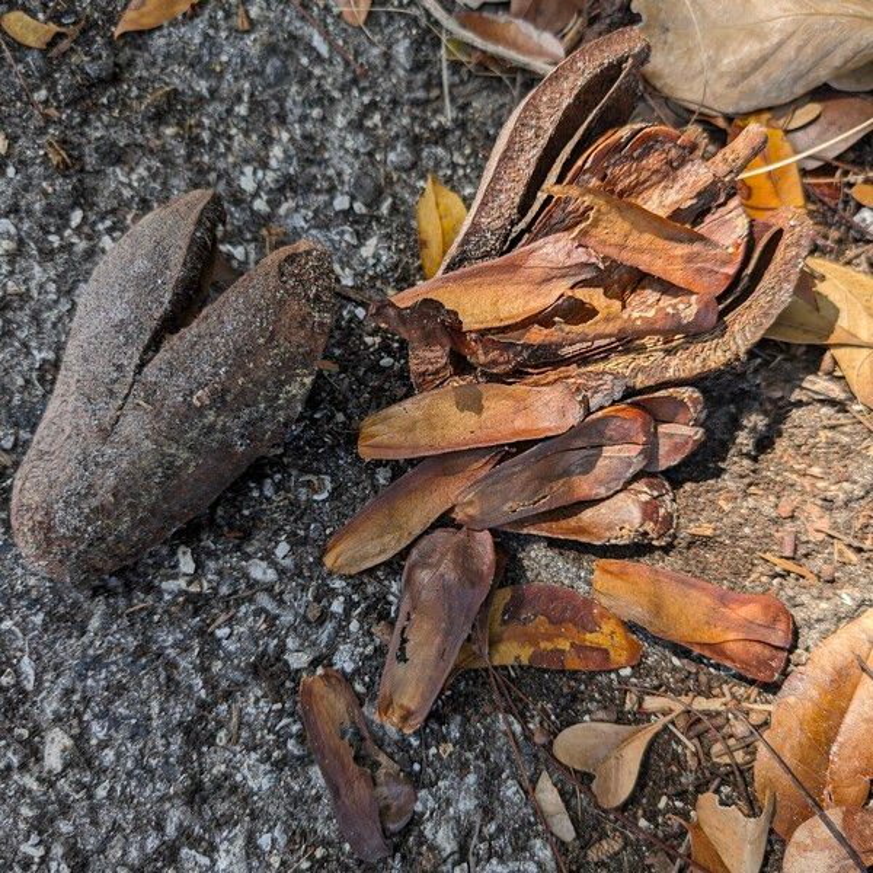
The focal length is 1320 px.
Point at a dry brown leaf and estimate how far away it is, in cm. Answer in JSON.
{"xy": [822, 729], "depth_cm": 29.0}
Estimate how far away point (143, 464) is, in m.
0.271
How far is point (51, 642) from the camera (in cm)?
29.0
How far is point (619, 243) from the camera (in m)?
0.276
